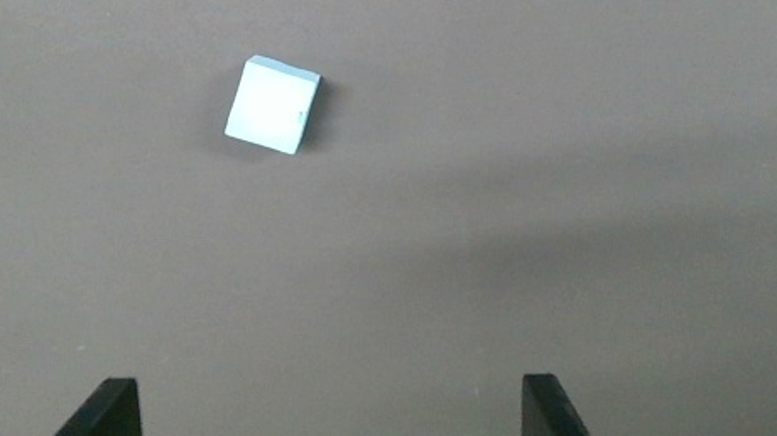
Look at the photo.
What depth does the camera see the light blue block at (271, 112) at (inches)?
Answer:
20.7 inches
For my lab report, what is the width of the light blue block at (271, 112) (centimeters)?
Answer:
5.9 centimeters
